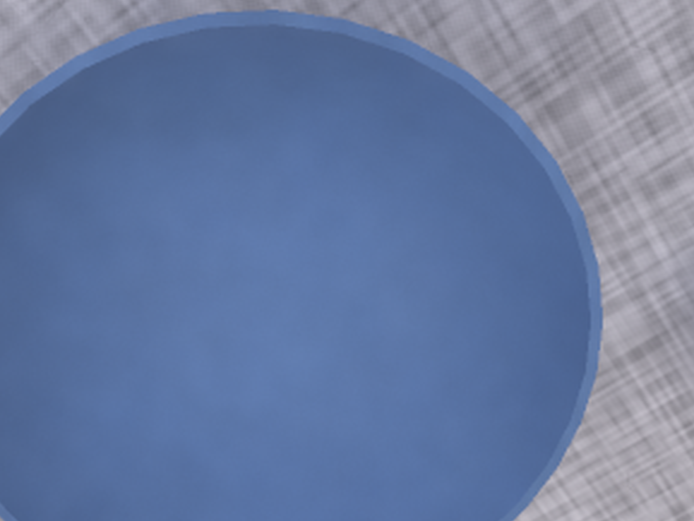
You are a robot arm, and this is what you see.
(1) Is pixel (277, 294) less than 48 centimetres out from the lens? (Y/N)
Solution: Y
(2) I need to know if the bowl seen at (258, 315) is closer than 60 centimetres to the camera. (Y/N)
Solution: Y
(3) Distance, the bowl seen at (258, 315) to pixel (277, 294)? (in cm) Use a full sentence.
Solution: The actual distance between the bowl seen at (258, 315) and pixel (277, 294) is close to 0.9 centimetres.
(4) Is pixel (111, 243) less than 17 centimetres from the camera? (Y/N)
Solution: N
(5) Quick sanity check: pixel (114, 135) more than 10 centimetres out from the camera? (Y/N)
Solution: Y
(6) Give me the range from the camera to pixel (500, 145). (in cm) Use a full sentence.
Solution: Measured from the camera, pixel (500, 145) is 20.4 centimetres away.
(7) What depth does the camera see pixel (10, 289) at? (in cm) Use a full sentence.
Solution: From where the picture was taken, pixel (10, 289) is about 22.0 centimetres away.
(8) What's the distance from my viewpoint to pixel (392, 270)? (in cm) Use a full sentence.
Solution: Pixel (392, 270) lies at roughly 24.5 centimetres from the camera.
